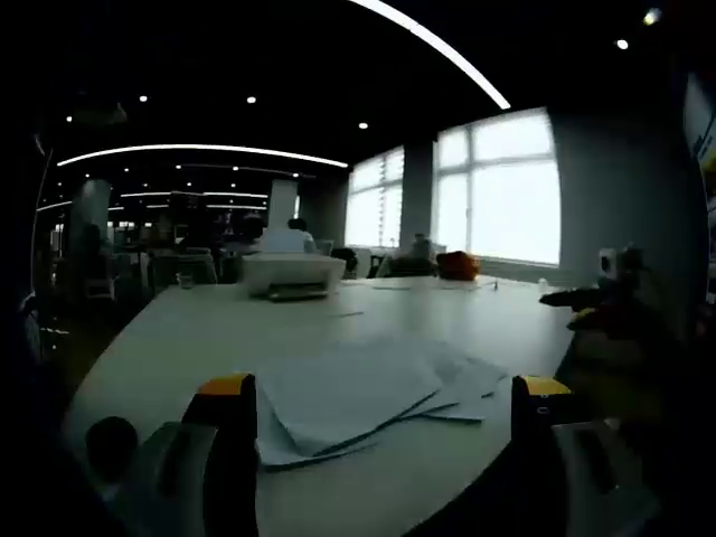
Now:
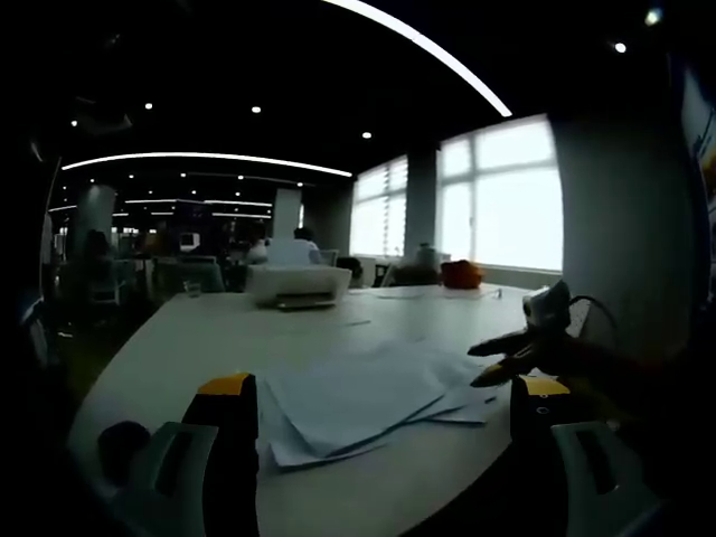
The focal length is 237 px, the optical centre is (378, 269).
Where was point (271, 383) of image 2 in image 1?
[261, 376]
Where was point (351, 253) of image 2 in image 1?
[347, 244]
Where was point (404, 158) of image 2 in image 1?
[400, 149]
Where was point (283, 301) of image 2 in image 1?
[276, 291]
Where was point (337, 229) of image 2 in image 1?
[332, 220]
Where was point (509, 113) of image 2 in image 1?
[508, 105]
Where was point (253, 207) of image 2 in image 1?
[248, 198]
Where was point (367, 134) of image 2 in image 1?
[363, 125]
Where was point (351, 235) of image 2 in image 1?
[347, 226]
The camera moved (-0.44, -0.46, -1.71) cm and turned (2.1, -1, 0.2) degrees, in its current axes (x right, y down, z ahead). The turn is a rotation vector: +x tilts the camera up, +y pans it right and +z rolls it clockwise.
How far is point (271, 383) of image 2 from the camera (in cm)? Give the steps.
Match in image 1: (261, 376)
Lens distortion: too large to triangulate
Depth by eye ≈ 33.1 cm
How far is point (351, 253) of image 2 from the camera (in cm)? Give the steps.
Match in image 1: (347, 244)
Lens distortion: small
With the camera's turn undone = (347, 244) rotated by (-2.1, 1, -0.2) degrees = (351, 253)
Parallax in x = 351 - 351 = 0 px, too small to triangulate
Depth by eye ≈ 506.9 cm
